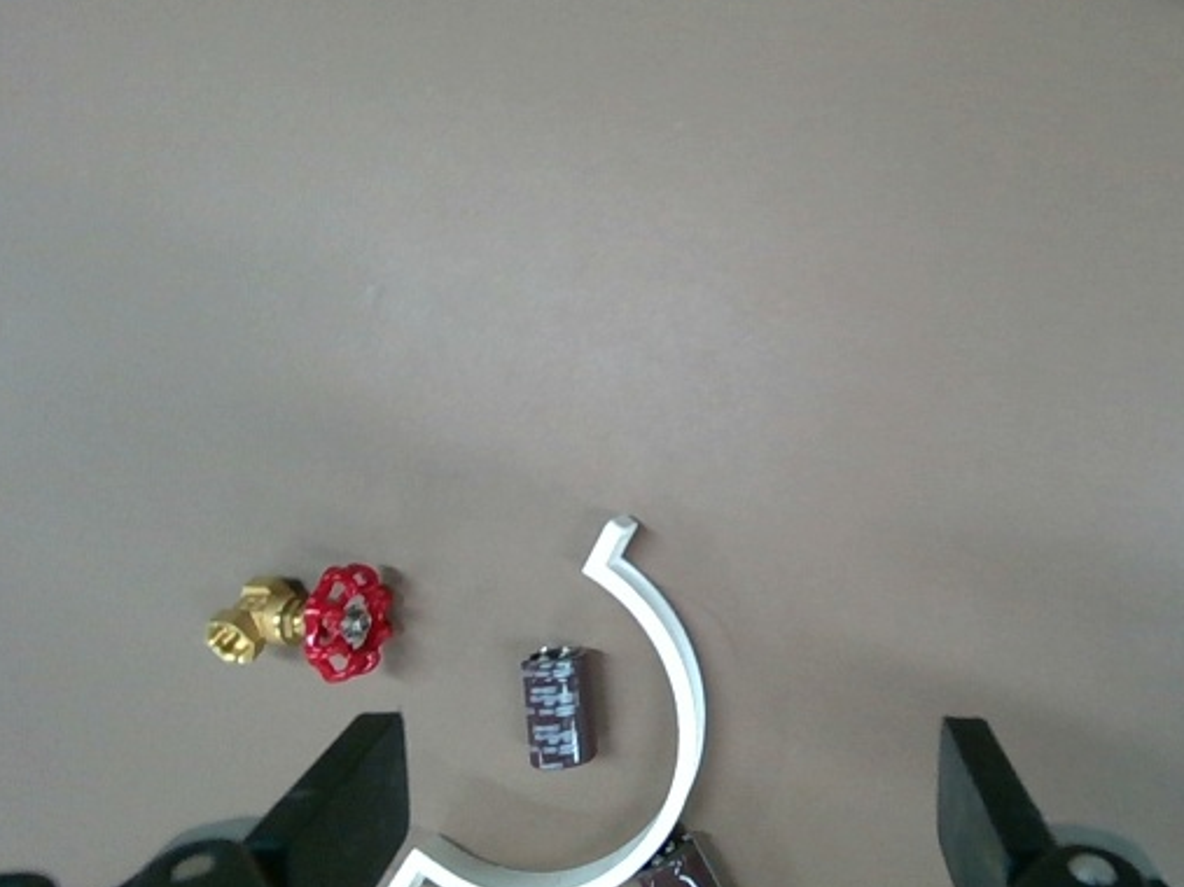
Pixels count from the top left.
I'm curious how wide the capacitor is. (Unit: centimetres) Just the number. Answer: 2.9
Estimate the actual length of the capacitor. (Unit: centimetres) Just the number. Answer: 5.1
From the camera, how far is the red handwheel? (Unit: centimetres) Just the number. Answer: 38.3
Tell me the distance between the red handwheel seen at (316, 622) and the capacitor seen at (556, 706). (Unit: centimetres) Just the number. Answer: 10.8
